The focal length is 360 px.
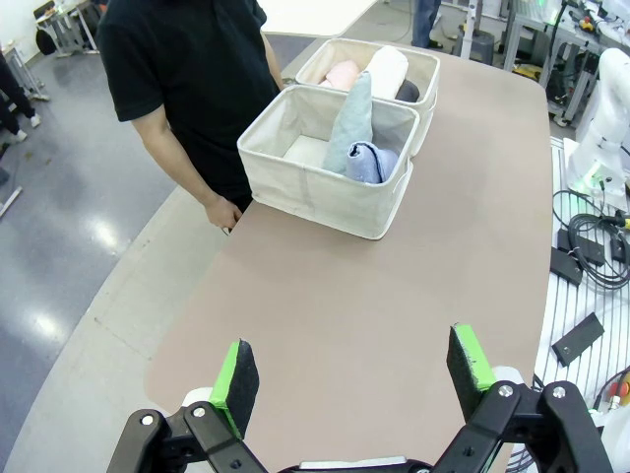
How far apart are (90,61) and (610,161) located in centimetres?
481.1

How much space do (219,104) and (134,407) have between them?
130.4 centimetres

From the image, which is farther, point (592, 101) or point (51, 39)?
point (51, 39)

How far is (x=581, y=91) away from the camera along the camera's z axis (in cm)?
179.4

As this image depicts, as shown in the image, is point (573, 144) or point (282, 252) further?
point (573, 144)

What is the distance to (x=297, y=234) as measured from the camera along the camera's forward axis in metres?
0.652

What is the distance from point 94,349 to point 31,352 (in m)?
0.498

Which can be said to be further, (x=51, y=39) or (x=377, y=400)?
(x=51, y=39)

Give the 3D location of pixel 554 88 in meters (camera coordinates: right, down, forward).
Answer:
(1.776, -1.117, 2.035)

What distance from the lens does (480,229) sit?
628 mm

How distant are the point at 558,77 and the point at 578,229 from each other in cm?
200.2

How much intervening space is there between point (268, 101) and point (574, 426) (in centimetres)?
87.1

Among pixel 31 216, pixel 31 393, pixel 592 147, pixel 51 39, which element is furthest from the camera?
pixel 51 39

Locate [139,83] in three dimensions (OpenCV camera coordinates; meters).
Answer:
(-0.342, -0.307, 0.596)

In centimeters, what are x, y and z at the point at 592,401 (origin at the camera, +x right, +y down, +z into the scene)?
(59.0, 34.2, 53.2)

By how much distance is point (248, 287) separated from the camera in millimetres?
602

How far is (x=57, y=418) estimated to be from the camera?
1.263 metres

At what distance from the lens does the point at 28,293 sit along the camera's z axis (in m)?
1.667

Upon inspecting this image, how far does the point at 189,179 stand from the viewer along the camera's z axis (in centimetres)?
81.7

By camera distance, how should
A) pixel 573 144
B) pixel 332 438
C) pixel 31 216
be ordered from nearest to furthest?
pixel 332 438 < pixel 573 144 < pixel 31 216

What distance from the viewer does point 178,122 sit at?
74.1 cm

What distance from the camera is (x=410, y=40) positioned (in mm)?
2978

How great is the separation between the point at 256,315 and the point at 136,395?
1161 mm
